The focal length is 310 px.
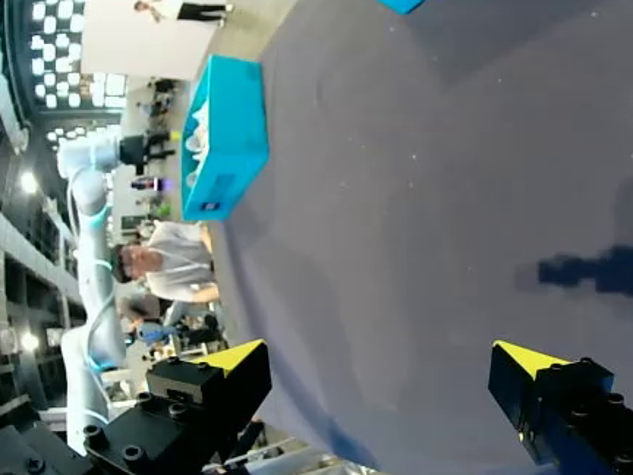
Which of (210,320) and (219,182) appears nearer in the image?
(219,182)

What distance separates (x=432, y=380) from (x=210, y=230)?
97.3 cm

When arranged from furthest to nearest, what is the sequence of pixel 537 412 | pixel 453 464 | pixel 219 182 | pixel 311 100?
pixel 219 182
pixel 311 100
pixel 453 464
pixel 537 412

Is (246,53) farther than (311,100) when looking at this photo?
Yes

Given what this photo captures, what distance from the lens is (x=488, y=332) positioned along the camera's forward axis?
263 mm

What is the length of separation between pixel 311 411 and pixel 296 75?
0.69 metres

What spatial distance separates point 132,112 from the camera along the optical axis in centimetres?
667.2

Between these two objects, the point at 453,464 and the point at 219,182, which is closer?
the point at 453,464

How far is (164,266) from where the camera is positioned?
1.65m

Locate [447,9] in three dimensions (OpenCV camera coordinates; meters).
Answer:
(0.139, -0.274, 0.268)

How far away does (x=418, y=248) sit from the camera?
33.5 cm

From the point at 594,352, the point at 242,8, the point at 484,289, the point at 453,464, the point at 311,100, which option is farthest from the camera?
the point at 242,8

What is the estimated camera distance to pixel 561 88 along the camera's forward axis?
18.2 centimetres

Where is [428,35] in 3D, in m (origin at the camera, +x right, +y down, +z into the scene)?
(0.123, -0.246, 0.297)

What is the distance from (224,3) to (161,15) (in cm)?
124.2

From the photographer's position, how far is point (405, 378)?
1.188 feet

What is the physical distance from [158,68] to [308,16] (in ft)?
22.28

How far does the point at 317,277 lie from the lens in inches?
20.20

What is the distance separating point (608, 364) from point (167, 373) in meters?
0.31

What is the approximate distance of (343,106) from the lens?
435 millimetres

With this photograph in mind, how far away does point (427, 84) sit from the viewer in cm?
30.7

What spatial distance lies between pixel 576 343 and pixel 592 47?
27.1 centimetres

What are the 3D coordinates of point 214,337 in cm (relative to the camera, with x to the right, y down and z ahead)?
(-143.2, 133.7, 389.8)
